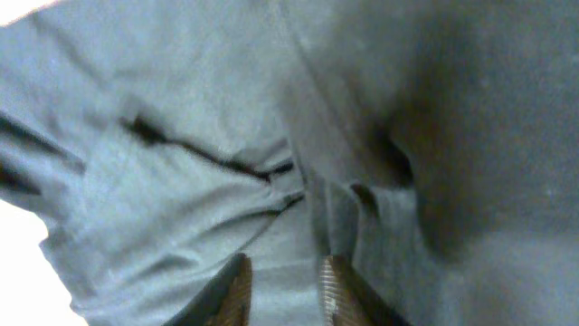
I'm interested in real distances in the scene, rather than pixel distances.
The vector from the point at column 29, row 110 to the point at column 35, row 195 has a length of 0.072 m.
The point at column 185, row 100 appears at a camera distance of 0.155 m.
Relative to the camera, the point at column 29, row 110 sits at a depth of 0.185 m.
The depth of the point at column 305, row 255 is 0.171 m.
Measured from the camera, the point at column 35, row 195 is 0.219 m away.
The distance of the point at column 185, row 100 from the point at column 355, row 152 is about 0.092 m.
The point at column 69, row 267 and the point at column 305, row 255 sit about 0.177 m from each other.
